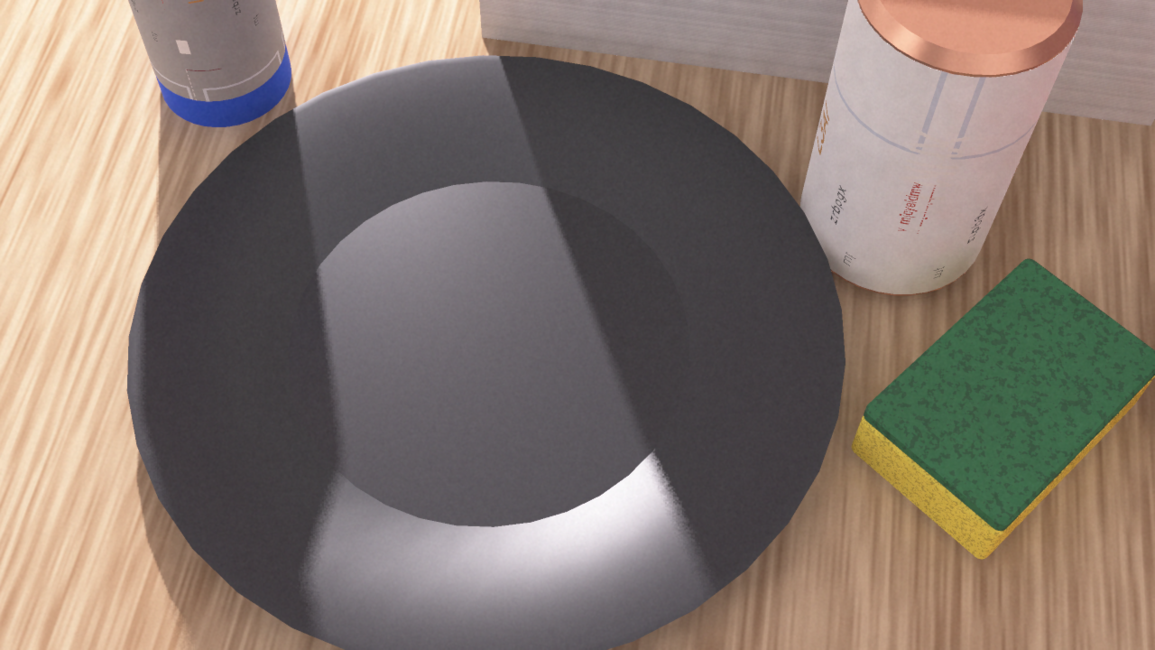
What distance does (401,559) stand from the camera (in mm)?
435

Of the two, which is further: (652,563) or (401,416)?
(401,416)

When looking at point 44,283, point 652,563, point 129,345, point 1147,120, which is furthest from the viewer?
point 1147,120

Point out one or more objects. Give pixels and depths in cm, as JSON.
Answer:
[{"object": "sponge", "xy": [1003, 406], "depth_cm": 44.2}, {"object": "plate", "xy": [485, 360], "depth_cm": 47.8}]

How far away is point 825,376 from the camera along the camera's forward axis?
0.463 m

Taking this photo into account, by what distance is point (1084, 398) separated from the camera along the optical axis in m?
0.444

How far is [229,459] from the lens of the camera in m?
0.450

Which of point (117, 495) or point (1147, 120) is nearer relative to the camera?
point (117, 495)

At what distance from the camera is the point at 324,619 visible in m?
0.418

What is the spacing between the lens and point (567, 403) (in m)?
0.470

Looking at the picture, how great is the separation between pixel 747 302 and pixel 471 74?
138mm

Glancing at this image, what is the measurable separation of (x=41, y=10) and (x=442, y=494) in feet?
0.894

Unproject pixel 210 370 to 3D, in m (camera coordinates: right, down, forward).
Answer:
(-0.121, 0.015, 0.467)

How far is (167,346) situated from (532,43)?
0.190m

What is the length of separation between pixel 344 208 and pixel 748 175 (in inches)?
5.72

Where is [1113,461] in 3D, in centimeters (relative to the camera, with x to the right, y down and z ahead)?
(17.6, 4.5, 46.5)

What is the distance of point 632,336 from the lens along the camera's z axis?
1.588ft

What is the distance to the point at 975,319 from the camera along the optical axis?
1.507 ft
